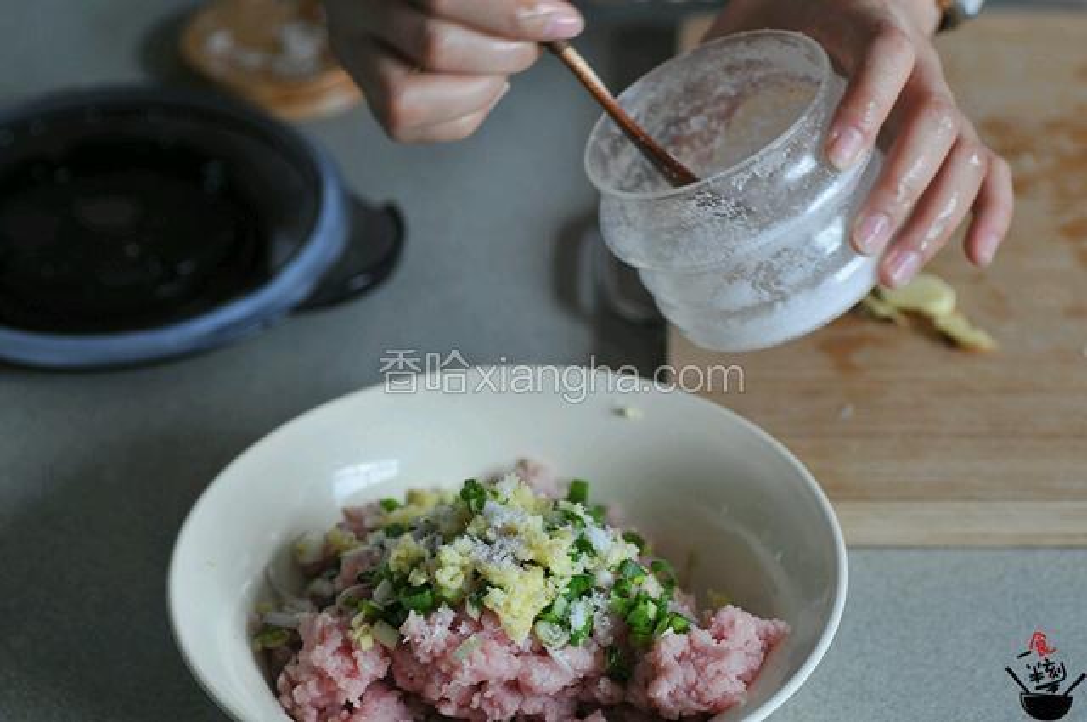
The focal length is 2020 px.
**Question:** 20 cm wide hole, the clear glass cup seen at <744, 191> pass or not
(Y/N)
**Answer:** Y

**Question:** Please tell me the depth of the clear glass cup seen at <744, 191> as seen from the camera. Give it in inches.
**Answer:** 24.6 in

